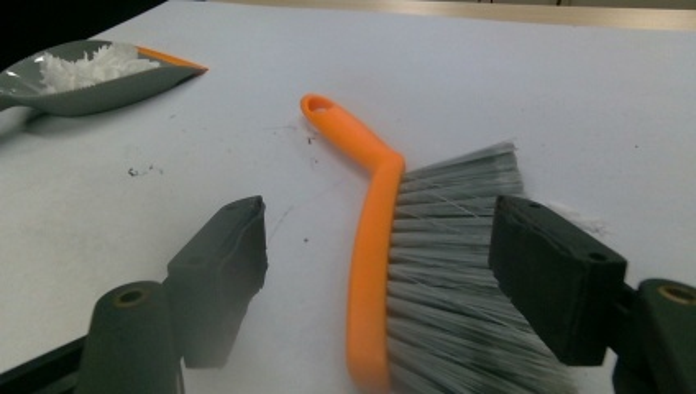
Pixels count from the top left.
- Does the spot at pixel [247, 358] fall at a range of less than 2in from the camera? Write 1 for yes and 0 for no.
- 0
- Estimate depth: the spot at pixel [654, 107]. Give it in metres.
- about 0.218m
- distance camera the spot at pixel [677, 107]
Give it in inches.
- about 8.5in
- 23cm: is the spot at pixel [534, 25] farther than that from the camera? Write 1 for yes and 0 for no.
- 1
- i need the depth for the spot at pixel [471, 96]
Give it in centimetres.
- about 25.7cm
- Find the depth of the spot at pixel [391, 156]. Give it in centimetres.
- about 21.5cm
